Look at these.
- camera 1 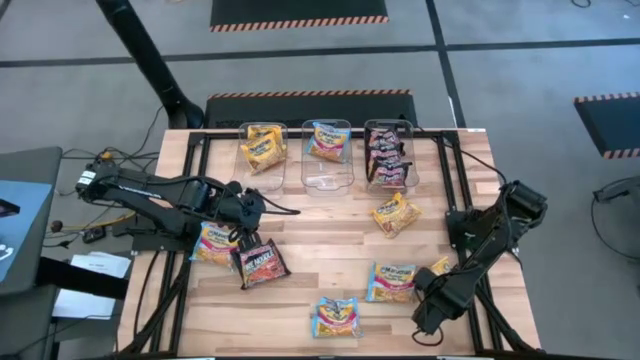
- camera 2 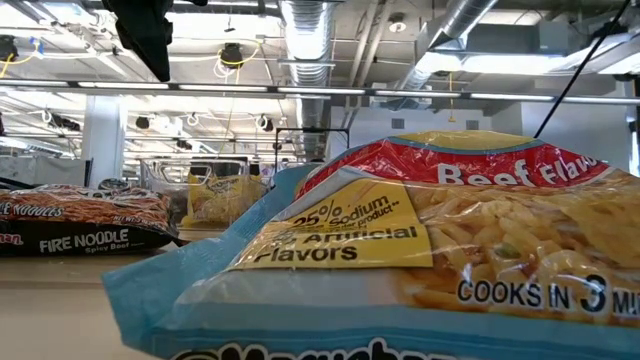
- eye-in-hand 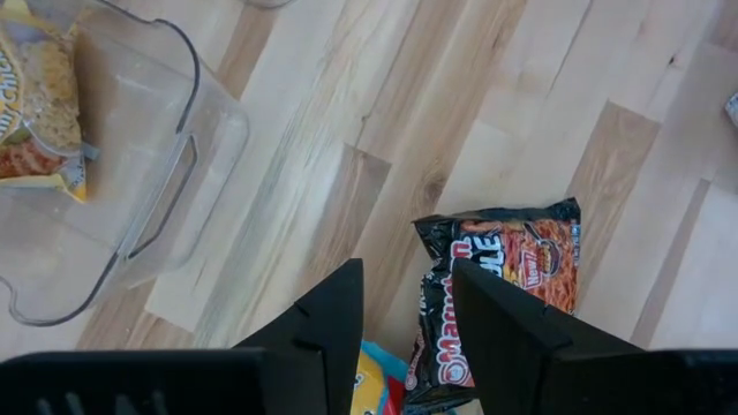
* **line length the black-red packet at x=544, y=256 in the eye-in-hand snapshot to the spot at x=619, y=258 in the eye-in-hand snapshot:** 8.0 cm.
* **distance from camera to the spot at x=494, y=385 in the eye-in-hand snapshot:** 7.8 cm.
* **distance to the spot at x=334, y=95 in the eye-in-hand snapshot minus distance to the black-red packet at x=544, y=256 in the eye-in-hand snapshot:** 3.8 cm.
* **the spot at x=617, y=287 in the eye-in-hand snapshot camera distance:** 28.5 cm.
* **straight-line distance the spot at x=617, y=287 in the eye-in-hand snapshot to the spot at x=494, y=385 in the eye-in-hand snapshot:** 26.5 cm.
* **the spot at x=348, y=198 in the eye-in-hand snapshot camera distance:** 28.9 cm.
